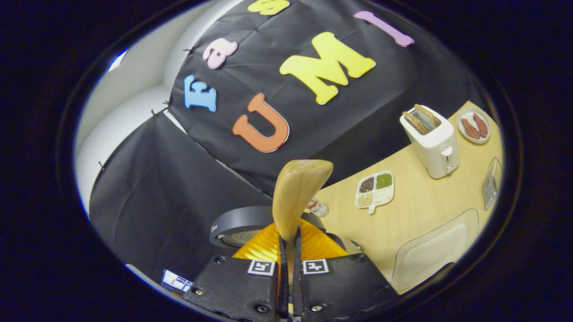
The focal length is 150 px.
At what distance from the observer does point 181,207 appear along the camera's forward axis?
2.694 ft

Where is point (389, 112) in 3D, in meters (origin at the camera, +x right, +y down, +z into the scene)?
(0.458, -0.266, 0.482)

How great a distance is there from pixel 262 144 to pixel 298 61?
20.96 inches

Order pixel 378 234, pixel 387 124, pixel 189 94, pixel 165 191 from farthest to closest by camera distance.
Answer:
1. pixel 165 191
2. pixel 189 94
3. pixel 387 124
4. pixel 378 234

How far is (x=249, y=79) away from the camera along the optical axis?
57.4 cm

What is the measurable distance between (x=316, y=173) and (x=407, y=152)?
613 mm

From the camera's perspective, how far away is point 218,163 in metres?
0.854

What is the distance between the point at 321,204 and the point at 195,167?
79.7 cm

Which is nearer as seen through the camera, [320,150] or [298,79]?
[298,79]

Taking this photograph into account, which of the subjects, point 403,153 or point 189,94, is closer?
point 403,153

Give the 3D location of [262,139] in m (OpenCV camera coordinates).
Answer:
(-0.137, -0.153, 0.768)

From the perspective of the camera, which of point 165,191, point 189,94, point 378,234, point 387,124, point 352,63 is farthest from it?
point 165,191

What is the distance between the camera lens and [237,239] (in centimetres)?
27.5

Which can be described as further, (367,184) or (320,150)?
(320,150)

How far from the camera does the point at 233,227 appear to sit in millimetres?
183

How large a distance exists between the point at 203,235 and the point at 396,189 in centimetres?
120.5

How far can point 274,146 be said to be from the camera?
77.4 centimetres

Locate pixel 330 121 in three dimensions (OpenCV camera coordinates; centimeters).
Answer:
(19.8, -22.6, 62.0)

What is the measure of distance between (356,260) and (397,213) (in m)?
0.433

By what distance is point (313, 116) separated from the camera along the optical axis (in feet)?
2.075

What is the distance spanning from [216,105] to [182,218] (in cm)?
91.9

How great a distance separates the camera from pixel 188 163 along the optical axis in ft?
2.620

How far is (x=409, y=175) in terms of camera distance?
1.260 feet
